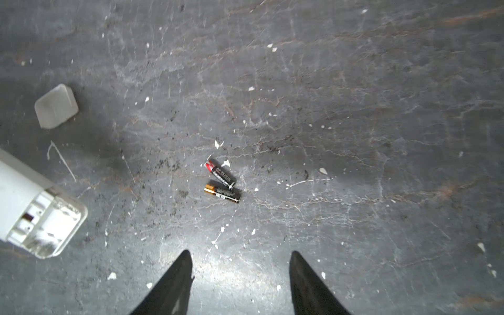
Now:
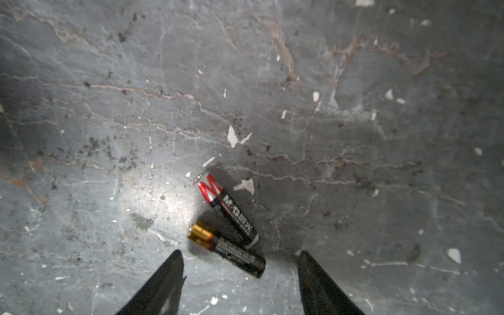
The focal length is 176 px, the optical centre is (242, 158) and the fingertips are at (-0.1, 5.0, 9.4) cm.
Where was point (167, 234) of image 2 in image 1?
[195, 196]
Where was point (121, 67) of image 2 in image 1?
[171, 129]
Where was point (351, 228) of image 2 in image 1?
[275, 170]
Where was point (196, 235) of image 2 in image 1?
[207, 191]
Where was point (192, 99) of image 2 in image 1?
[199, 134]
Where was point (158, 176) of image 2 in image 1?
[188, 169]
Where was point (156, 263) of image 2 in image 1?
[191, 215]
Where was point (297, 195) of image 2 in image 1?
[248, 162]
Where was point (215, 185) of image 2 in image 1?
[212, 163]
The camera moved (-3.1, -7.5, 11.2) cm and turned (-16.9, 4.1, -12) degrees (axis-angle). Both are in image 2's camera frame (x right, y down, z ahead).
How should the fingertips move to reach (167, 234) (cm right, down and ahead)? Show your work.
Same point in image 1: (195, 196)
Lens distortion: small
Without the rotation = (195, 196) rotated by (16.9, -4.1, 12) degrees = (180, 132)
Disparity in y = 132 - 234 = -102 px
Pixels from centre = 132 - 158 = -26 px
Depth = (focal length * move down - pixels from centre * move ahead) / disparity = (176 * (-7.5) - (-26) * 11.2) / (-102) = (-1320 - (-291.2)) / (-102) = -1028.8 / (-102) = 10.1 cm
Right of the camera ~ -4.3 cm
Down from the camera ~ 4.1 cm
Offset = (right, down, depth) - fingertips = (-4.3, 4.1, 10.1) - (-0.1, 5.0, 9.4) = (-4.2, -0.9, 0.7) cm
Between the fingers? maybe
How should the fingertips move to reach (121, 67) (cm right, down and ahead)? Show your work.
Same point in image 1: (171, 129)
Lens distortion: small
Without the rotation = (171, 129) rotated by (16.9, -4.1, 12) degrees = (161, 51)
Disparity in x = 161 - 121 = 40 px
Pixels from centre = 161 - 242 = -81 px
Depth = (focal length * move right - pixels from centre * move ahead) / disparity = (176 * (-3.1) - (-81) * 11.2) / 40 = (-545.6 - (-907.2)) / 40 = 361.6 / 40 = 9.0 cm
Right of the camera ~ -6.2 cm
Down from the camera ~ -4.4 cm
Offset = (right, down, depth) - fingertips = (-6.2, -4.4, 9.0) - (-0.1, 5.0, 9.4) = (-6.1, -9.4, -0.4) cm
Between the fingers? no
